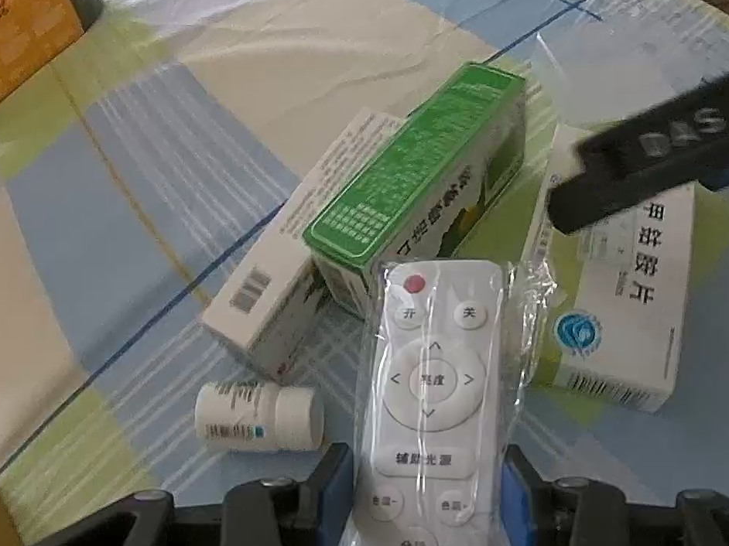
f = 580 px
Q1. In a frame centered on the white remote with image x pointing right, is the x coordinate of the small white pill bottle near (258, 418) positive or negative?
Options: negative | positive
A1. negative

Q2. If the small white pill bottle near (258, 418) were in the middle of the frame, which direction, left or right, would the camera turn to put the white remote there instead?
Options: left | right
A2. right

